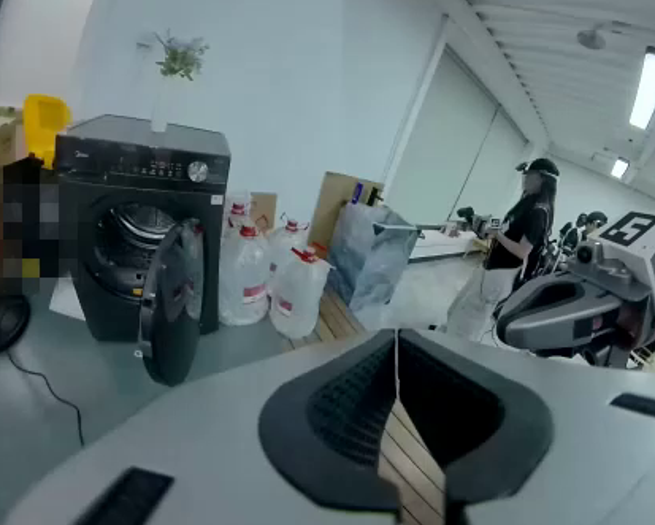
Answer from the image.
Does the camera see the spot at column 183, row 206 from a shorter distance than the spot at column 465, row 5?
yes
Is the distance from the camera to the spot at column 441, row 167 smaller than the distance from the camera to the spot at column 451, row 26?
no
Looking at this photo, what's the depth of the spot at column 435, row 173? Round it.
Its depth is about 2.6 m.
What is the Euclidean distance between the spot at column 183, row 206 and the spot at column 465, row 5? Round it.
Close to 2.7 m.
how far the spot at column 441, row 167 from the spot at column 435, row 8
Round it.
That's roughly 1.8 m.
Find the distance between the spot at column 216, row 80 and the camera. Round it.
About 1.1 m.
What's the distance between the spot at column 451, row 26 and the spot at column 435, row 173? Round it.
About 1.7 m.
